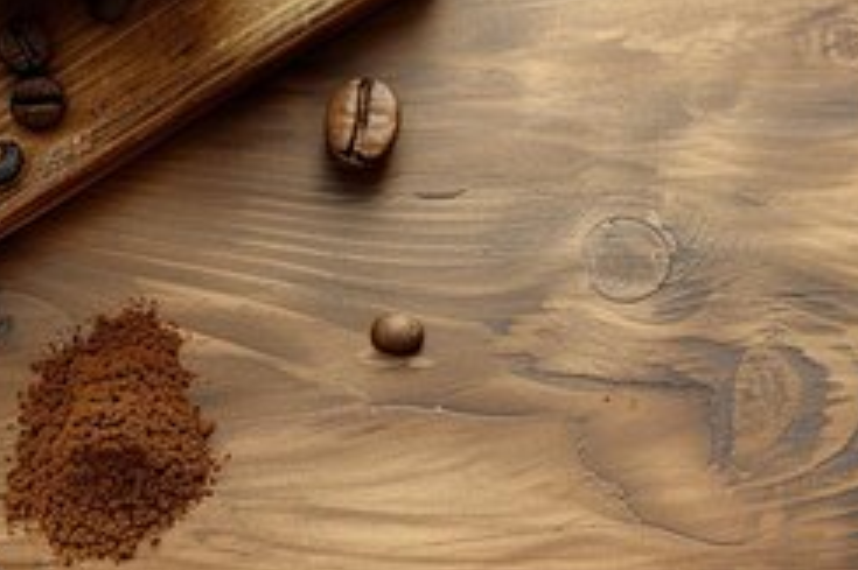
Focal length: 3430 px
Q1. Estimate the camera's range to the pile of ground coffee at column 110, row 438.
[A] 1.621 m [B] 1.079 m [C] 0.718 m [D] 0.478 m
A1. [C]

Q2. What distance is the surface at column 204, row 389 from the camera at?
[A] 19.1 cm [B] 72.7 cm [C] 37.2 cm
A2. [B]

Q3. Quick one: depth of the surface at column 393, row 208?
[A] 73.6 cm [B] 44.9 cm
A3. [A]

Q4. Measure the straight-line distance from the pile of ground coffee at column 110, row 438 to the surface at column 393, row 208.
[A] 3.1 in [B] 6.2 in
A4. [A]

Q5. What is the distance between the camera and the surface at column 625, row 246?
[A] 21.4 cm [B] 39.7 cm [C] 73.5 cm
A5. [C]

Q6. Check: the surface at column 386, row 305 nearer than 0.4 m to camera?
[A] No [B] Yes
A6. [A]

